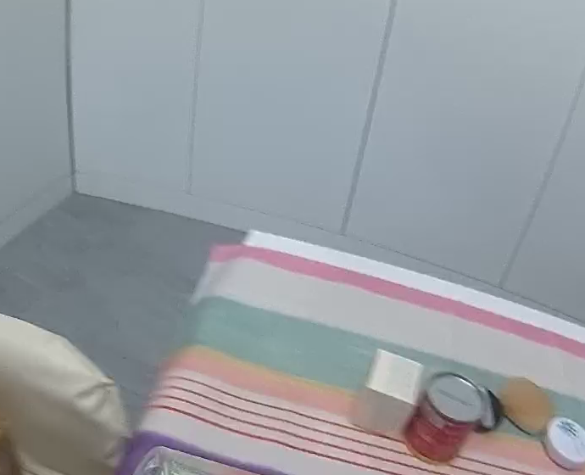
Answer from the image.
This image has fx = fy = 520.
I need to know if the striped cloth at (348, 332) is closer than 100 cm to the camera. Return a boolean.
true
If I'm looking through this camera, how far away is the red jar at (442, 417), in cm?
approximately 38.5 cm
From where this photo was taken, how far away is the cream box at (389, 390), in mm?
approximately 408 mm
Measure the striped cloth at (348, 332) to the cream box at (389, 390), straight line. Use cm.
approximately 13.5 cm
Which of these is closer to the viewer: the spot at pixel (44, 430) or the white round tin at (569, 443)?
the spot at pixel (44, 430)
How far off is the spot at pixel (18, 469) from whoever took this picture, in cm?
approximately 20.0 cm
